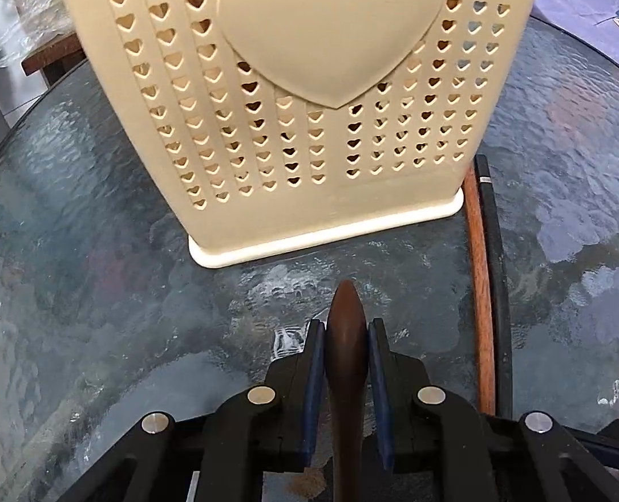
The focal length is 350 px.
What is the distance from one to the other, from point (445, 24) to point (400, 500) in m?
0.15

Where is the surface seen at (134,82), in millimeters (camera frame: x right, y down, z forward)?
(-46, -42, 75)

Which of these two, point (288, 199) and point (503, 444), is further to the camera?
point (288, 199)

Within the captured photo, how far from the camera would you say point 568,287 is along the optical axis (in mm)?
133

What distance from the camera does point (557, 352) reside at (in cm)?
11.8

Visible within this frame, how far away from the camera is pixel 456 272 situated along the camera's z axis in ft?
0.47

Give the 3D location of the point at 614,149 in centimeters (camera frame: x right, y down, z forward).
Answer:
(23.5, -7.9, 18.7)

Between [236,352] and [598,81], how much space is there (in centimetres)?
42.3

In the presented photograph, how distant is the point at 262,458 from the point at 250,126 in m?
0.09

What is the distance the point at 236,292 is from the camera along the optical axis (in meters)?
0.15

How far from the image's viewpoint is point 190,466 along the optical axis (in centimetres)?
7.0

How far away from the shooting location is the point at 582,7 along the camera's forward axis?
1.313ft

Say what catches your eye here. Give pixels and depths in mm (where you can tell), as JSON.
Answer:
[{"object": "cream utensil holder", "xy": [327, 45], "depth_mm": 78}, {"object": "round glass table", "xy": [64, 267]}]

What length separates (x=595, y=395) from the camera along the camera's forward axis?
0.340 ft

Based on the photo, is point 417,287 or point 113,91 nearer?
point 113,91

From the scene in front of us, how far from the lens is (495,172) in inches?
6.93

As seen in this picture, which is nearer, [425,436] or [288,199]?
[425,436]

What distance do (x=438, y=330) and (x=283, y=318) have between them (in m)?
0.06
